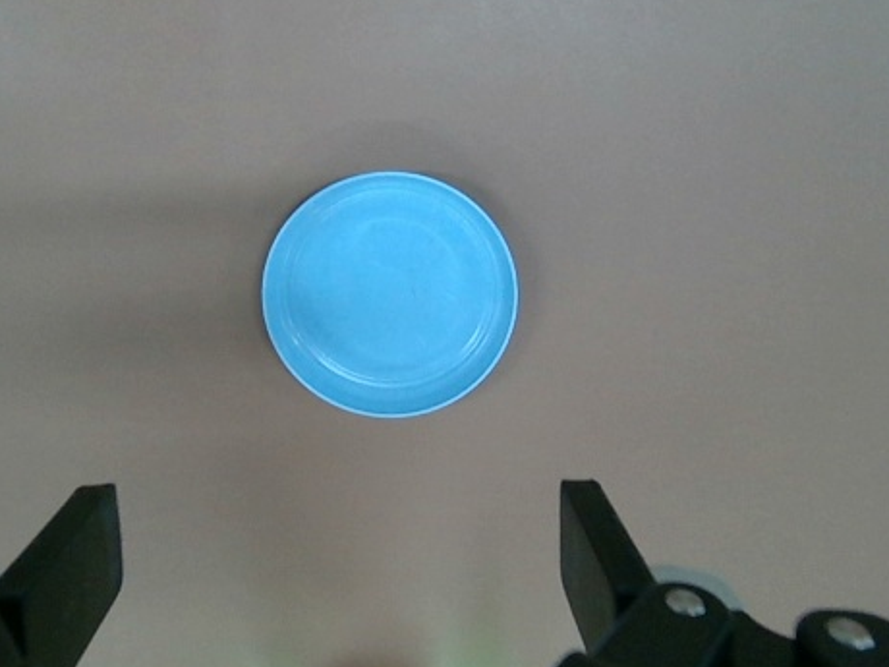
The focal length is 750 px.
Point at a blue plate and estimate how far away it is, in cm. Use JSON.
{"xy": [391, 294], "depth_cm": 59.5}
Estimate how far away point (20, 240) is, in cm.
60.1
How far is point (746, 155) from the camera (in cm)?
57.4
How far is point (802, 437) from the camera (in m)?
0.62
